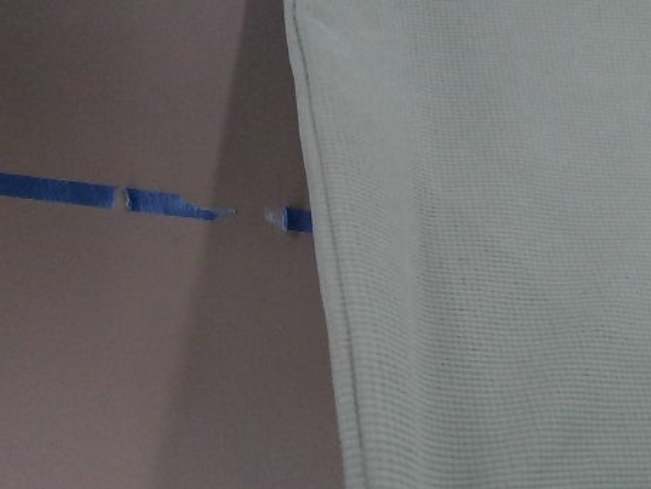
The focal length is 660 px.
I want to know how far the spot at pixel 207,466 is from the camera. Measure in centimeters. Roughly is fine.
29 centimeters.
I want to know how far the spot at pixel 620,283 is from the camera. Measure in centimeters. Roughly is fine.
26 centimeters.
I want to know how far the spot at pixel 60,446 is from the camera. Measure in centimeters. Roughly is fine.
29 centimeters.
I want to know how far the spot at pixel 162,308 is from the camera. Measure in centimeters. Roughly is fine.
29 centimeters.
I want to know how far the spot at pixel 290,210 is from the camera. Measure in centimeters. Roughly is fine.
30 centimeters.
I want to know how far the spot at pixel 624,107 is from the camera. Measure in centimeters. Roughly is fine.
29 centimeters.
